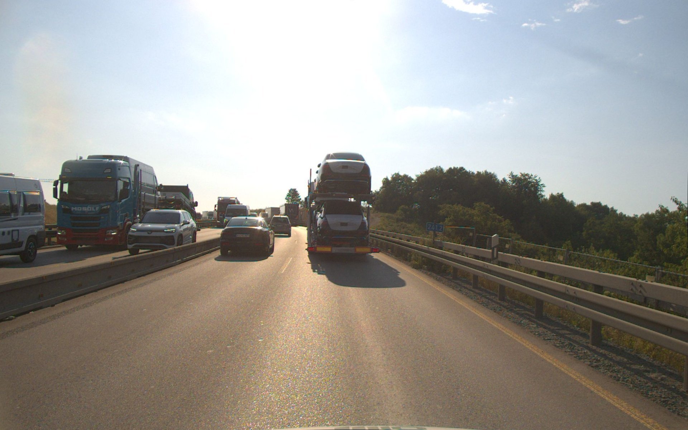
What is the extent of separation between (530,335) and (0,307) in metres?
7.32

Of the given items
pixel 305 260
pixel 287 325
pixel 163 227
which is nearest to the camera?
pixel 287 325

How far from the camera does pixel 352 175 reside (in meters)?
19.8

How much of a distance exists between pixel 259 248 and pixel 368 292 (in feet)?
32.2

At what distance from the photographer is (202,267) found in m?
17.1

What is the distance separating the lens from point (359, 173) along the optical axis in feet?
64.3

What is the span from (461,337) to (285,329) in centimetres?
234

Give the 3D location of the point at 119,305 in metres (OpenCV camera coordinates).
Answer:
(-3.88, 1.51, 9.77)

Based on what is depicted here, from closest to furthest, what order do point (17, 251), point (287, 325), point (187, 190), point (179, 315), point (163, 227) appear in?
point (287, 325) → point (179, 315) → point (17, 251) → point (163, 227) → point (187, 190)

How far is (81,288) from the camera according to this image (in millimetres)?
10753

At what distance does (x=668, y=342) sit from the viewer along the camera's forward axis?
535 cm

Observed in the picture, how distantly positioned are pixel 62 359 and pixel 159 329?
5.72ft

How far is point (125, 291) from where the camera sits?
11.5 meters

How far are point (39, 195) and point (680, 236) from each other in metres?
22.8

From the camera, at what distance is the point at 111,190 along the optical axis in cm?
2443

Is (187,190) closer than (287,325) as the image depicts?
No

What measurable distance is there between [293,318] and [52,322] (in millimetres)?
3398

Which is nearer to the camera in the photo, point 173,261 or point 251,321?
point 251,321

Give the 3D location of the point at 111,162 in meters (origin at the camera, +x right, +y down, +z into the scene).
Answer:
(-9.71, -1.91, 23.58)

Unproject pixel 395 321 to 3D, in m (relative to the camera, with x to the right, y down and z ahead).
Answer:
(0.68, 1.57, 8.66)

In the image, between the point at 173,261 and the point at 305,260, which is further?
the point at 305,260

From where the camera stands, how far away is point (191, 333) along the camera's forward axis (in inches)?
297

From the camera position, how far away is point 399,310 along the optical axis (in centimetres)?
965
